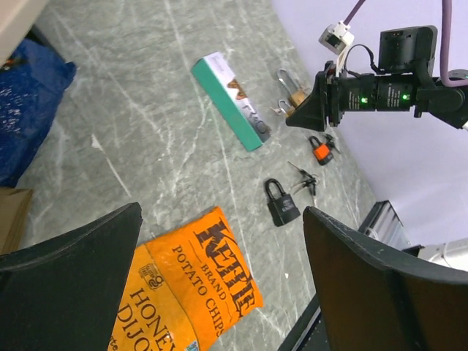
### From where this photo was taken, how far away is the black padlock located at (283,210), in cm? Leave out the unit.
52.6

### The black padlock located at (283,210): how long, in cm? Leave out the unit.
8.8

